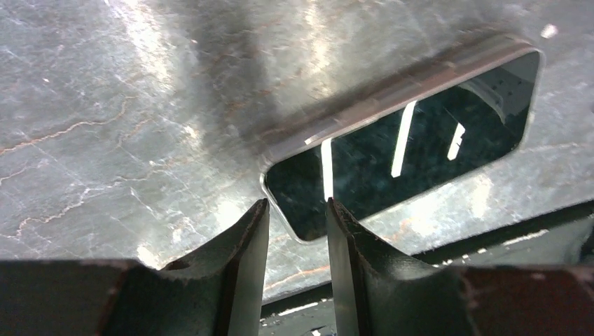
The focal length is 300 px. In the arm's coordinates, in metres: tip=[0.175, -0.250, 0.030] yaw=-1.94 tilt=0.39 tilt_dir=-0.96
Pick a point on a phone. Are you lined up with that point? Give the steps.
Phone: at (440, 124)
Spot straight below the gripper: (292, 191)
Error right in the image: about 0.076 m
Error up in the image: about 0.033 m
Image right, in the arm's axes = (cos(yaw), sin(yaw)) = (cos(-1.94), sin(-1.94)) = (-0.361, -0.933)
Image up, in the arm's axes = (-sin(yaw), cos(yaw)) = (0.933, -0.361)
Move = error right * image right + error up * image up = 0.076 * (-0.361, -0.933) + 0.033 * (0.933, -0.361) = (0.003, -0.083) m
Target = tip + move = (0.175, -0.250) + (0.003, -0.083) = (0.178, -0.333) m
Length of the move = sqrt(0.003^2 + (-0.083)^2) = 0.083 m
Lined up (within 0.02 m)? 0.083 >= 0.02, so no
